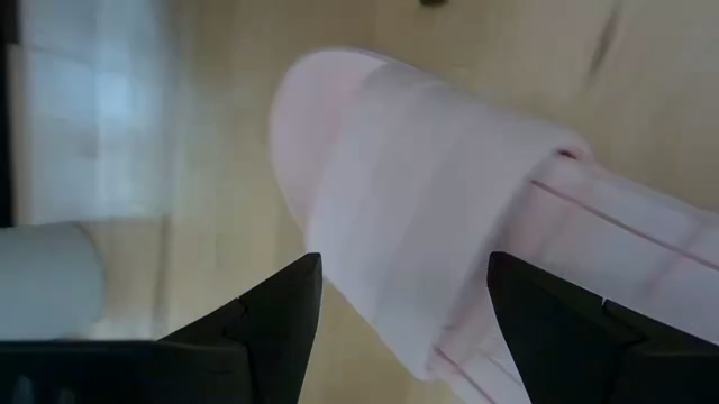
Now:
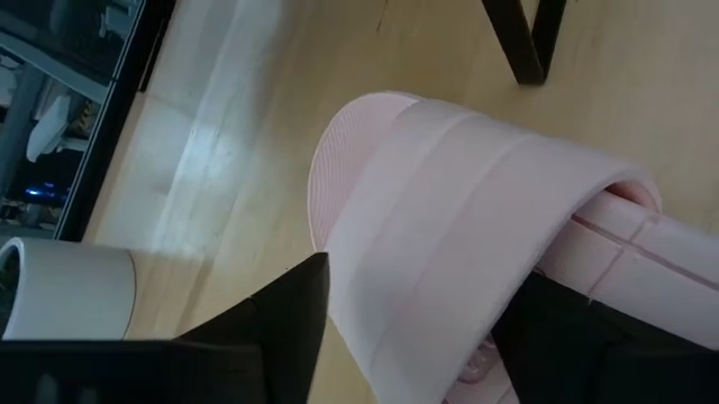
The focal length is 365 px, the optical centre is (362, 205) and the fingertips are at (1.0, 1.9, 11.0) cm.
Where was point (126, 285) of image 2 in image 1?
[89, 256]
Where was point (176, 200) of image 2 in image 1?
[110, 162]
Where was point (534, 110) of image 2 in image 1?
[442, 30]
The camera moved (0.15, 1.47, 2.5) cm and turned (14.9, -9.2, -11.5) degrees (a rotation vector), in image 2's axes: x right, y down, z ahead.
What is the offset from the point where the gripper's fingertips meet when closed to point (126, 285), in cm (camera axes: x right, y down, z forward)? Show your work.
Same point in image 1: (89, 256)
Lens distortion: small
Without the rotation = (89, 256) rotated by (-14.9, 9.2, 11.5) degrees = (147, 299)
Shift in x = 147 - 126 = 21 px
Pixels from centre = 147 - 362 = -215 px
Depth = (focal length * move right - pixels from centre * move ahead) / shift = (365 * 0.15 - (-215) * 2.5) / 21 = (54.75 - (-537.5)) / 21 = 592.25 / 21 = 28.2 cm
Right of the camera ~ -18.5 cm
Down from the camera ~ 6.3 cm
Offset = (right, down, depth) - fingertips = (-18.5, 6.3, 28.2) - (1.0, 1.9, 11.0) = (-19.5, 4.4, 17.2) cm
Is that point where the fingertips would close? no
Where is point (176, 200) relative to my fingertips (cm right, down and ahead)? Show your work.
Same point in image 1: (110, 162)
Lens distortion: small, but there's too little parallax to triangulate reliably
Estimated depth ~ 29.8 cm
Right of the camera = (x - centre x) * depth / focal length = (176 - 362) * 29.8 / 365 = -15.2 cm
Down from the camera = (y - centre y) * depth / focal length = (200 - 205) * 29.8 / 365 = -0.4 cm
Offset = (right, down, depth) - fingertips = (-15.2, -0.4, 29.8) - (1.0, 1.9, 11.0) = (-16.2, -2.3, 18.8) cm
Is that point where the fingertips would close? no
